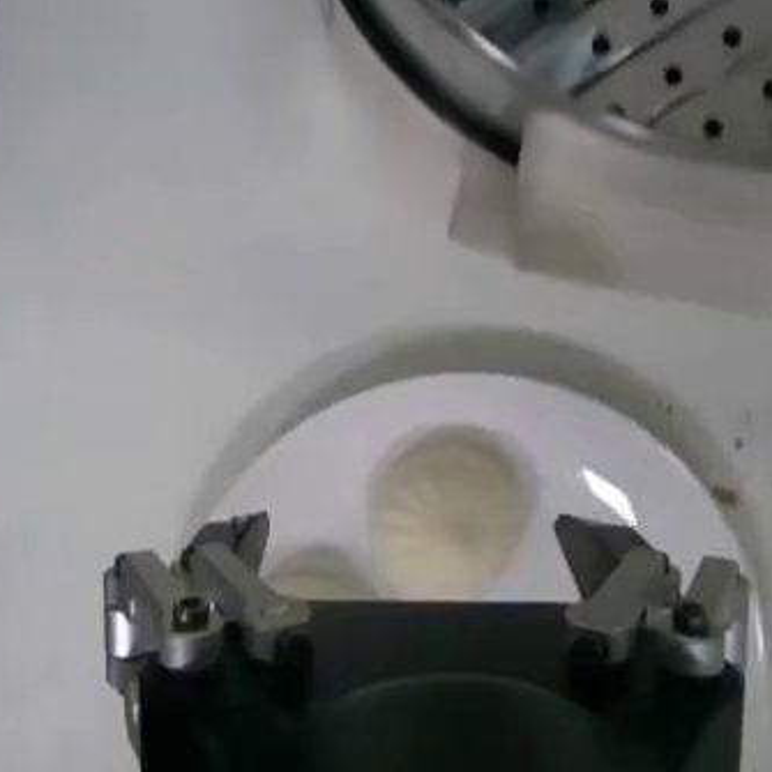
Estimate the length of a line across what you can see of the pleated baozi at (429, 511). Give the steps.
Physical size ≈ 8.5 cm
Endpoints: (367, 511), (528, 511)
Size in pixels = 528 - 367 = 161 px
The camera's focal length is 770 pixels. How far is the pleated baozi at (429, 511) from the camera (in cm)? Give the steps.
Distance from the camera = focal length * physical size / size in pixels = 770 * 8.5 / 161 = 40.7 cm
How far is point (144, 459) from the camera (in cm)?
41.0
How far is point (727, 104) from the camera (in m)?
0.268
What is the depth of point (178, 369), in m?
0.410
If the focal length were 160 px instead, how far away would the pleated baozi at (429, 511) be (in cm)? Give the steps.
Distance from the camera = focal length * physical size / size in pixels = 160 * 8.5 / 161 = 8.4 cm
